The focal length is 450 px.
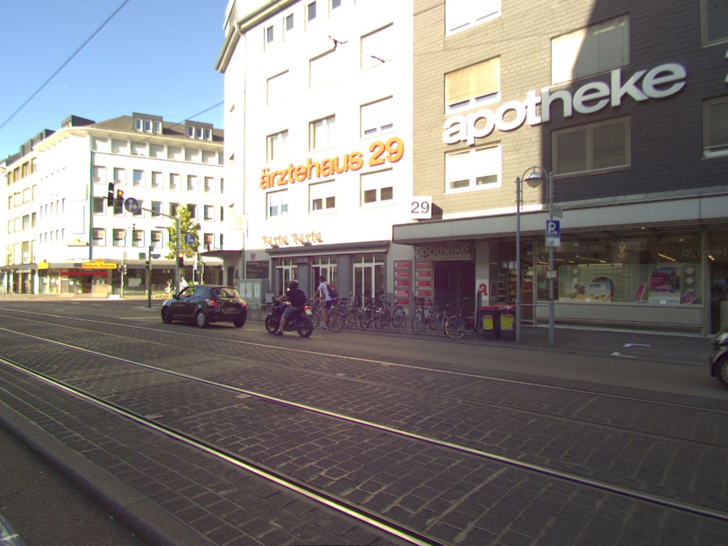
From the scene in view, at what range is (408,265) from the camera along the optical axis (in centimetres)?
1898

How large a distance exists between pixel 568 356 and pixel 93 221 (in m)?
46.5

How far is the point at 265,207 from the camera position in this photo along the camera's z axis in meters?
24.7

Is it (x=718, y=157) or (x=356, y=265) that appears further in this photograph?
(x=356, y=265)

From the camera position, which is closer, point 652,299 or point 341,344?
point 341,344

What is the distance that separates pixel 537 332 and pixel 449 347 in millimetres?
4100

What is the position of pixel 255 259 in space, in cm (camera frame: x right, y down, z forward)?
(-613, -76, 2512)

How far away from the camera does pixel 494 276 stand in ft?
56.4

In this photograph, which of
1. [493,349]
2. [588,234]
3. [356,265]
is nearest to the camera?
[493,349]

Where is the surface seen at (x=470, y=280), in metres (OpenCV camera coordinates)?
(4.48, 0.32, 19.57)

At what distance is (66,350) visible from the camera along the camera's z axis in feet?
31.8

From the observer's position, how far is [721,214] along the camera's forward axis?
38.2 ft

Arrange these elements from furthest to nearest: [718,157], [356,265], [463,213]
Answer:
[356,265] > [463,213] > [718,157]

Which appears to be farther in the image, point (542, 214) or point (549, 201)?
point (549, 201)

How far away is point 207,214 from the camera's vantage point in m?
49.3

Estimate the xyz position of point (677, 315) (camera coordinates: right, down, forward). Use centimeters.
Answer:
(881, 117, 1348)

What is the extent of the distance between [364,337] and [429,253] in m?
5.55

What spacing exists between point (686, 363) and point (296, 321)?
29.7ft

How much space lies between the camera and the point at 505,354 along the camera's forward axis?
10603mm

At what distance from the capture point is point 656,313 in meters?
13.8

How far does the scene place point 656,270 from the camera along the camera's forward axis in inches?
550

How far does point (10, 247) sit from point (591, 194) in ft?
222

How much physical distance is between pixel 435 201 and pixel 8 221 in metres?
63.8
